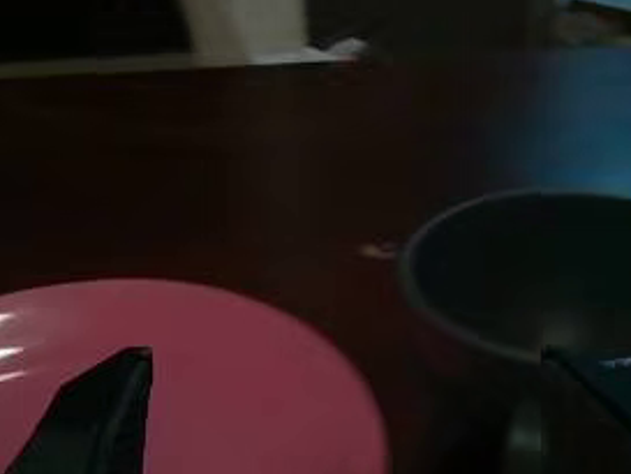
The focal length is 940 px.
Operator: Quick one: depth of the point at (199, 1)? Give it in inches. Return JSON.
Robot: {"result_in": 41.4}
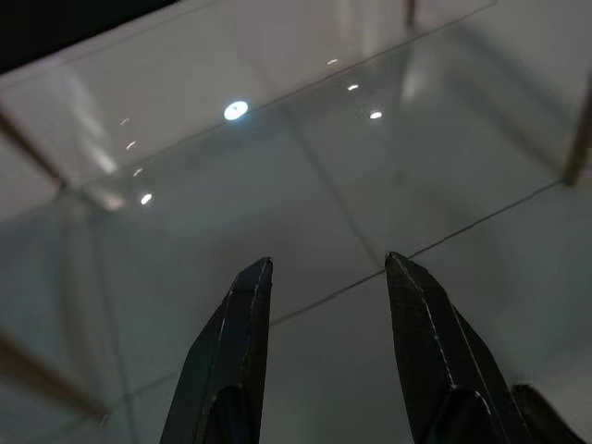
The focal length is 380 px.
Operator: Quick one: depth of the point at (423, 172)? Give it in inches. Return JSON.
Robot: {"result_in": 34.5}
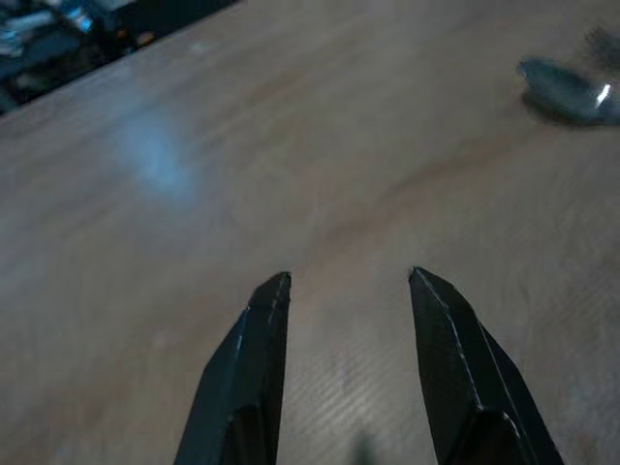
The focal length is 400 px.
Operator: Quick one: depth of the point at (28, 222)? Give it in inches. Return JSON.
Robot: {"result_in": 11.3}
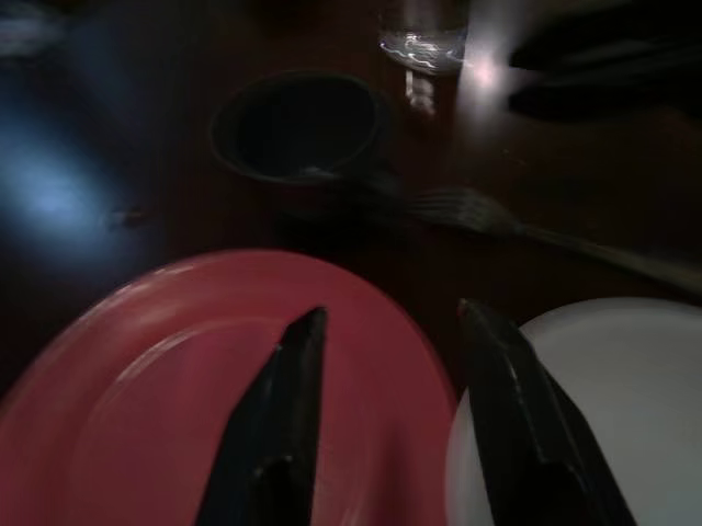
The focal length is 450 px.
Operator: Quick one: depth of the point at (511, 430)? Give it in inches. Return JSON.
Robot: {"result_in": 2.9}
